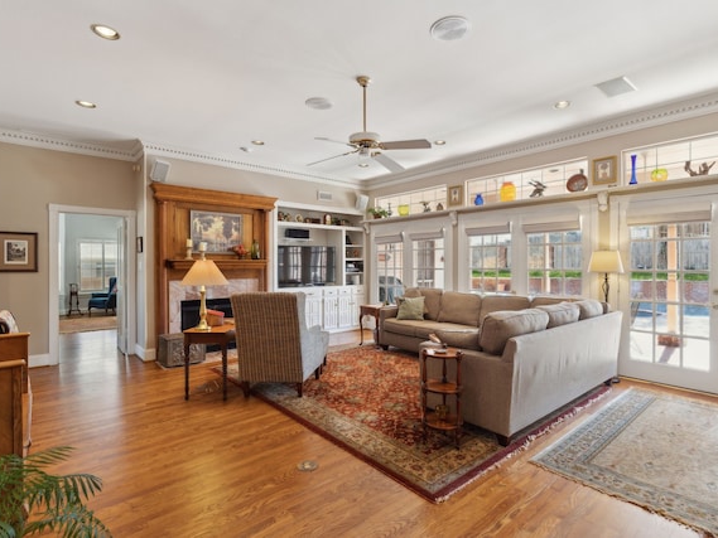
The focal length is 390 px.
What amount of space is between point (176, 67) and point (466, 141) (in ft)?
11.6

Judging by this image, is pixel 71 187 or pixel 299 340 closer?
pixel 299 340

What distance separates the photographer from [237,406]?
355 cm

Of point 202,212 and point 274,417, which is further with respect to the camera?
point 202,212

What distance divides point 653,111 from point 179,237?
5870 mm

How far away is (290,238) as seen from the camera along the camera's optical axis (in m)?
6.92

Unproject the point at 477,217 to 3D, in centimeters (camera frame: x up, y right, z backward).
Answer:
(77, 176, -581)

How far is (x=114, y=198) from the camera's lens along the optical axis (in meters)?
5.50

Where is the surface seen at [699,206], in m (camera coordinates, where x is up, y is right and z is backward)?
(0.62, 3.36, -3.82)

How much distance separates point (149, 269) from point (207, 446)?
129 inches

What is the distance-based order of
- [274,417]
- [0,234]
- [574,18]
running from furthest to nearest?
[0,234]
[274,417]
[574,18]

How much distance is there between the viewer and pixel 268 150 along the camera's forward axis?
570 centimetres

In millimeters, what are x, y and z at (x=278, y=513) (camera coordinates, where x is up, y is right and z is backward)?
(-1278, -421, -2059)

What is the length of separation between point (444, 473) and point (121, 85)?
4131 millimetres

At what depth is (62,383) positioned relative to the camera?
14.2 feet

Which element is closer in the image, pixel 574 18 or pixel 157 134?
pixel 574 18

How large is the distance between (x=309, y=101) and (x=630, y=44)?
8.89ft

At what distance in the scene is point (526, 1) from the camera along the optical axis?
7.91 ft

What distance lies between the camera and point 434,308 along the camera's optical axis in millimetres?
5722

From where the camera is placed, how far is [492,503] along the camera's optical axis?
2126mm

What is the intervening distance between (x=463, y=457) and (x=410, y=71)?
3009mm

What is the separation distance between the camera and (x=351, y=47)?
9.66ft

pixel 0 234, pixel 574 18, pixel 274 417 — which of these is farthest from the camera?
pixel 0 234
